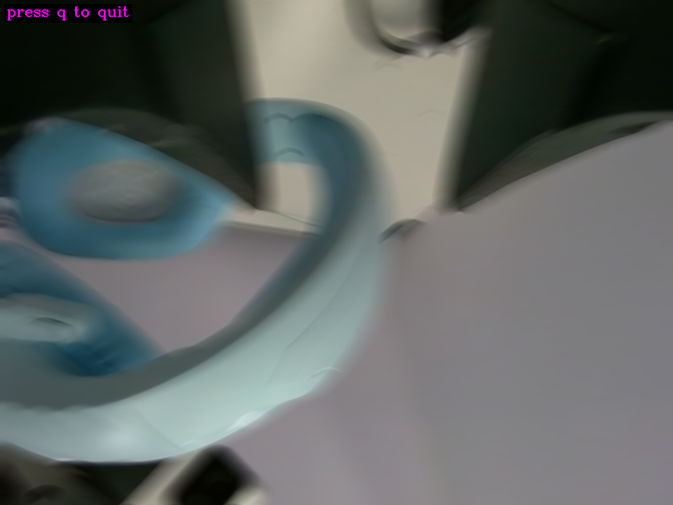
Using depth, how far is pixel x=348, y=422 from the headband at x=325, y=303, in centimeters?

77.3 cm

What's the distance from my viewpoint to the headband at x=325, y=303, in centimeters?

13.2 cm

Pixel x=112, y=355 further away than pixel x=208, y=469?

Nope

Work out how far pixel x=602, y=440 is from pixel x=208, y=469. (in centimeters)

60.7 cm

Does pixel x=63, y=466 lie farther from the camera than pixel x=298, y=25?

Nope

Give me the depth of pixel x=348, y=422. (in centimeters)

83.0 cm

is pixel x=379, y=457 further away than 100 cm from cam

Nope

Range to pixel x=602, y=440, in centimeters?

61.1 cm

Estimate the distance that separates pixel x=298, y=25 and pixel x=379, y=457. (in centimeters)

77.6 cm

